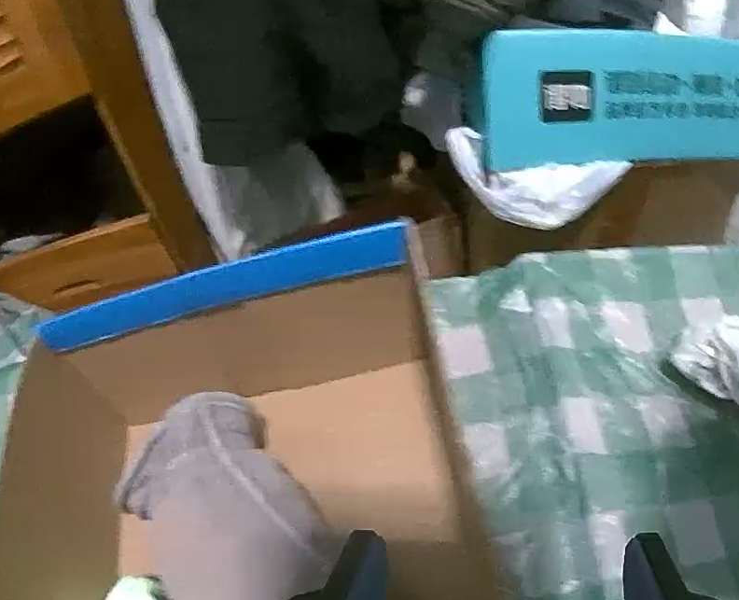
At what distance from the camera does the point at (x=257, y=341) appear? 31.9 cm.
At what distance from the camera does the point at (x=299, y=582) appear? 23.9 cm.
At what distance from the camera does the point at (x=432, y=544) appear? 27.5 cm.
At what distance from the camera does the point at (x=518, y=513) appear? 26.9 cm.
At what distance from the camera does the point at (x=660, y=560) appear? 8.8 cm.
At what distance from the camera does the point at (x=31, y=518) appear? 24.4 cm.
